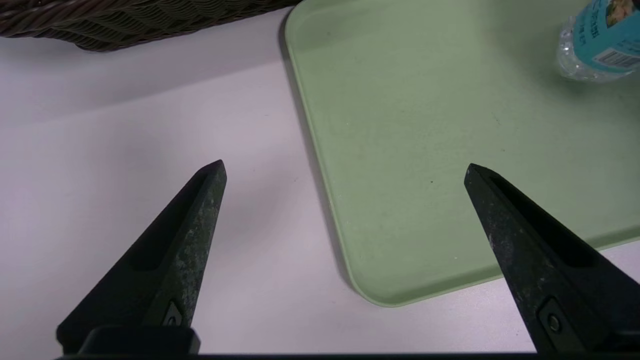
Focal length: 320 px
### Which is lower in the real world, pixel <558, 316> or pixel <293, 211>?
pixel <293, 211>

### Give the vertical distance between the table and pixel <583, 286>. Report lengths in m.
0.199

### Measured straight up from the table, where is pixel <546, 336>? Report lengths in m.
0.187

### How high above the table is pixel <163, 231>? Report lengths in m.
0.184

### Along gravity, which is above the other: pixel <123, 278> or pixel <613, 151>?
pixel <123, 278>

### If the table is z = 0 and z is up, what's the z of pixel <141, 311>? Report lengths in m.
0.204

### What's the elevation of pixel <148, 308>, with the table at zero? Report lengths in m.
0.203

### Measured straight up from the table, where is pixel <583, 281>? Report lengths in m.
0.198

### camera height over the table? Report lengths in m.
0.270

